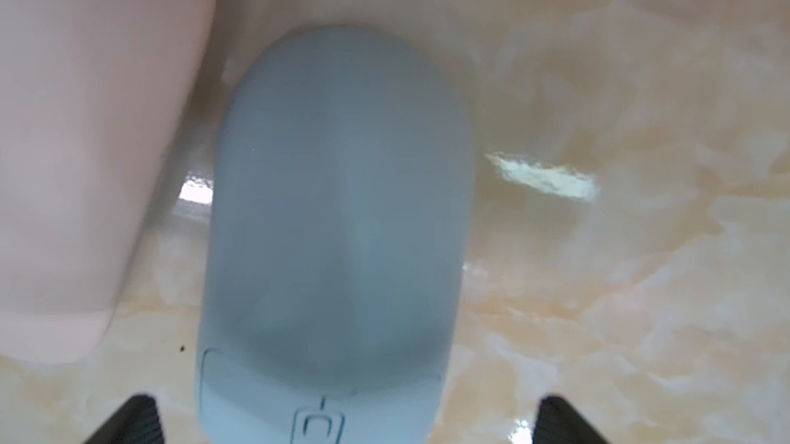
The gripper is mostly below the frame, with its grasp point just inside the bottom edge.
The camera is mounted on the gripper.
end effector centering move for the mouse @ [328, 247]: 0 cm to the left, 3 cm up
